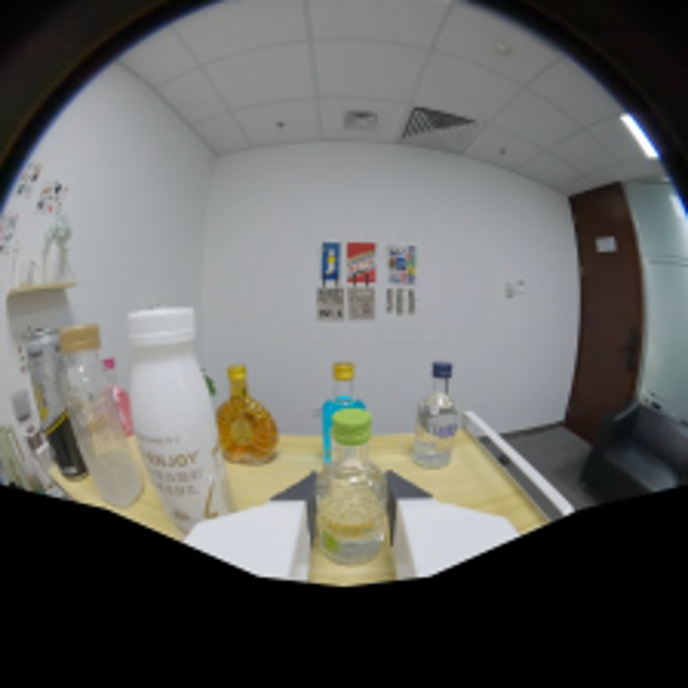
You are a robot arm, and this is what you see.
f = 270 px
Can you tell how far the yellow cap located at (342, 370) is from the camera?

21.8cm

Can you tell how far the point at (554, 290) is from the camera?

190.9cm

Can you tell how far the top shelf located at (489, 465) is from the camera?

21.6cm

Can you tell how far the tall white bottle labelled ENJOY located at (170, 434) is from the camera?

10.5cm

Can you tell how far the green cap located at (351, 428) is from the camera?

11.6cm

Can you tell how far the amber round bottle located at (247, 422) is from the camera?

22.3cm

